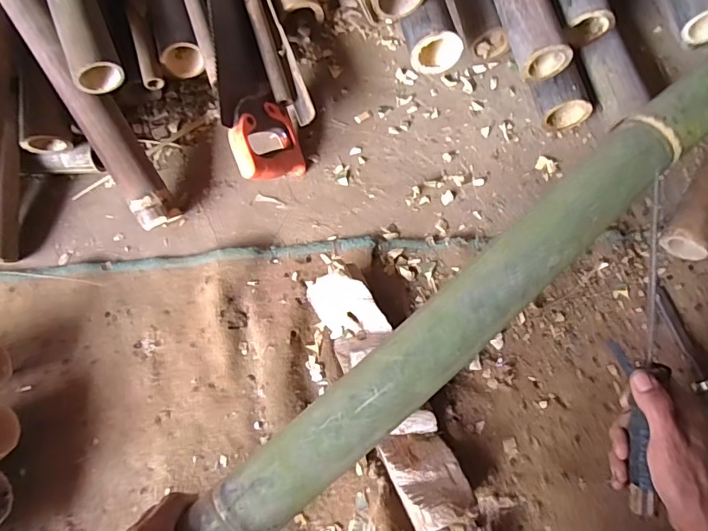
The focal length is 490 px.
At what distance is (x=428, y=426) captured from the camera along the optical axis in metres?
0.556

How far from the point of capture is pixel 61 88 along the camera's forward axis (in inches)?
25.10

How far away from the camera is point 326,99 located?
749mm

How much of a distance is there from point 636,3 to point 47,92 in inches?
35.00

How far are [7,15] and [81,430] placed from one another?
530mm

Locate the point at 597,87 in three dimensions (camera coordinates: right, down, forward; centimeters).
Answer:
(34.6, -25.3, 66.1)

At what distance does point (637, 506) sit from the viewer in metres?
0.432

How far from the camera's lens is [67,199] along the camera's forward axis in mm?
731

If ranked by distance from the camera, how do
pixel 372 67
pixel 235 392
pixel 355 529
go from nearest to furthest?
pixel 355 529 → pixel 235 392 → pixel 372 67

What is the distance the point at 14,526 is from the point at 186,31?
2.116ft

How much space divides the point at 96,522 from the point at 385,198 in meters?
0.521

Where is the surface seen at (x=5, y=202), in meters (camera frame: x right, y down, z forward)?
(-0.453, -0.084, 0.658)

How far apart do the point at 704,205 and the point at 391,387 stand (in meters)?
0.461

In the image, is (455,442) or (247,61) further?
(247,61)

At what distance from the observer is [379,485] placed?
0.560 meters

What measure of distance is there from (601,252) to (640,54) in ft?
1.203

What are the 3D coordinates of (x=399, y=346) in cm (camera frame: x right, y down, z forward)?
(4.3, 7.3, 44.8)

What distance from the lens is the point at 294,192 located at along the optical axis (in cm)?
70.3

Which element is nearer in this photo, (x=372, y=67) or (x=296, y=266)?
(x=296, y=266)

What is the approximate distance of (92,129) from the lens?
0.642 m

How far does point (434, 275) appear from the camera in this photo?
64.5 centimetres

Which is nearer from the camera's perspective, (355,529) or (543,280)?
(543,280)

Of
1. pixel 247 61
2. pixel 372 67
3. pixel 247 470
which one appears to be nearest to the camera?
pixel 247 470
